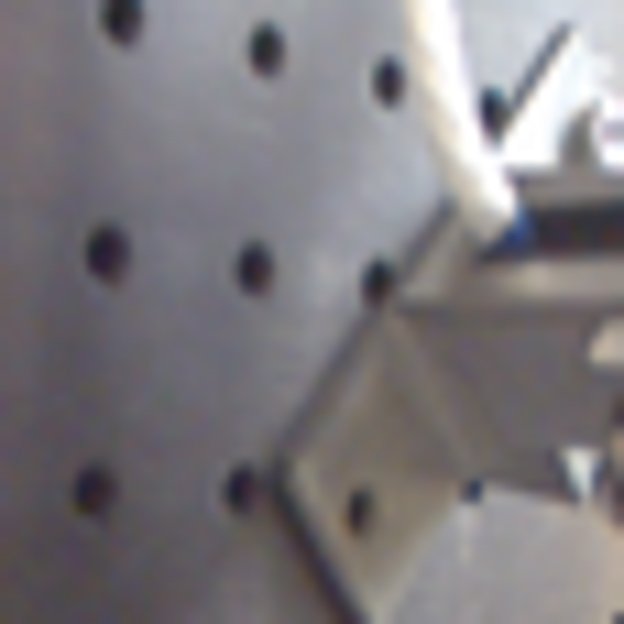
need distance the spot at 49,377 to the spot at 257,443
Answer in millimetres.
36
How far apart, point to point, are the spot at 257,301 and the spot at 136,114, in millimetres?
29
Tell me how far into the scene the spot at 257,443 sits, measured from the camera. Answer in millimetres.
173
